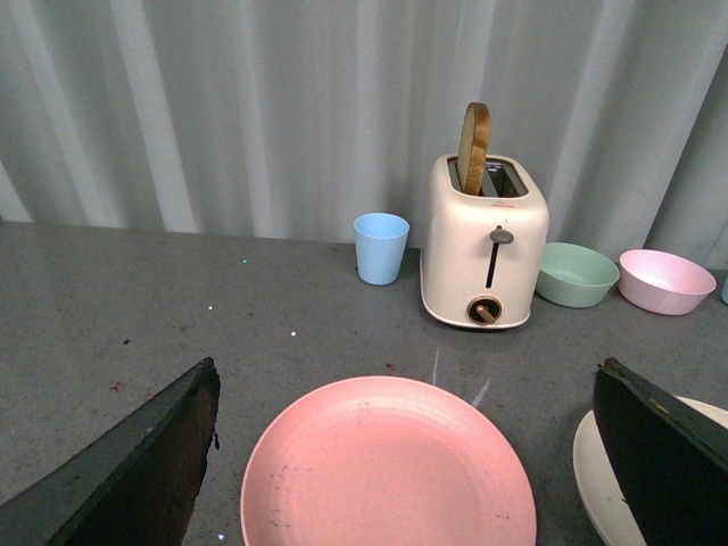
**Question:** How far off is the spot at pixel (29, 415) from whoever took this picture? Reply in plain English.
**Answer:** It's roughly 438 mm from the lens.

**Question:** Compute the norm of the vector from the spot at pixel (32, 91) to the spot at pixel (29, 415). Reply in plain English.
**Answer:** I get 514 mm.

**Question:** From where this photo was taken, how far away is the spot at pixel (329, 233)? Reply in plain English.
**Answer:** Roughly 780 mm.

